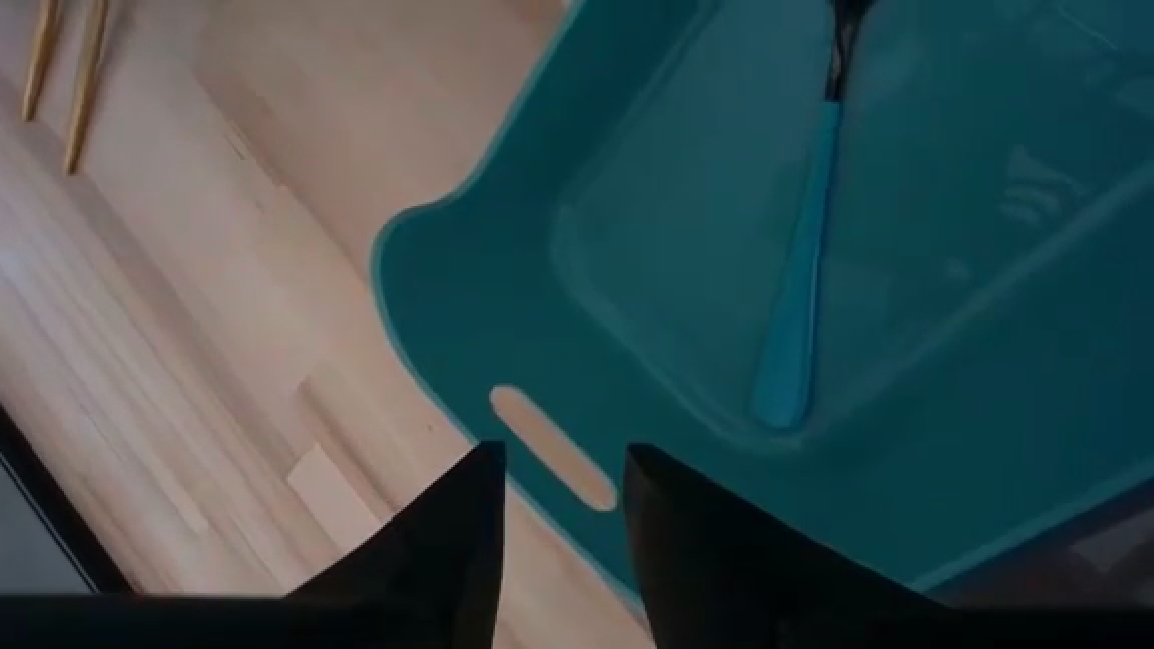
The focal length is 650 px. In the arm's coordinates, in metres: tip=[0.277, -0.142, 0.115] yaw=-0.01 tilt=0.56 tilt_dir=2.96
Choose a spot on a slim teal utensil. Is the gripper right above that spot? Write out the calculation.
Slim teal utensil: pixel (798, 301)
Spot straight below the gripper: (748, 343)
Gap right in the picture ≈ 0.014 m
Gap up in the picture ≈ 0.015 m
Picture right, in the arm's axes = (cos(yaw), sin(yaw)) = (cos(-0.01), sin(-0.01)) = (1.000, -0.010)
Picture up, in the arm's axes = (-sin(yaw), cos(yaw)) = (0.010, 1.000)
Move = gap right * picture right + gap up * picture up = 0.014 * (1.000, -0.010) + 0.015 * (0.010, 1.000) = (0.014, 0.015) m
Target = tip + move = (0.277, -0.142) + (0.014, 0.015) = (0.291, -0.127) m
Length of the move = sqrt(0.014^2 + 0.015^2) = 0.021 m
Lined up (within 0.02 m)? 0.021 >= 0.02, so no
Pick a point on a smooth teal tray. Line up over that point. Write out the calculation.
Smooth teal tray: pixel (471, 261)
Spot straight below the gripper: (748, 343)
Gap right in the picture ≈ -0.070 m
Gap up in the picture ≈ 0.027 m
Picture right, in the arm's axes = (cos(yaw), sin(yaw)) = (cos(-0.01), sin(-0.01)) = (1.000, -0.010)
Picture up, in the arm's axes = (-sin(yaw), cos(yaw)) = (0.010, 1.000)
Move = gap right * picture right + gap up * picture up = -0.070 * (1.000, -0.010) + 0.027 * (0.010, 1.000) = (-0.070, 0.028) m
Target = tip + move = (0.277, -0.142) + (-0.070, 0.028) = (0.207, -0.114) m
Length of the move = sqrt((-0.070)^2 + 0.028^2) = 0.075 m
Lined up before the move (within 0.02 m)? 0.075 >= 0.02, so no
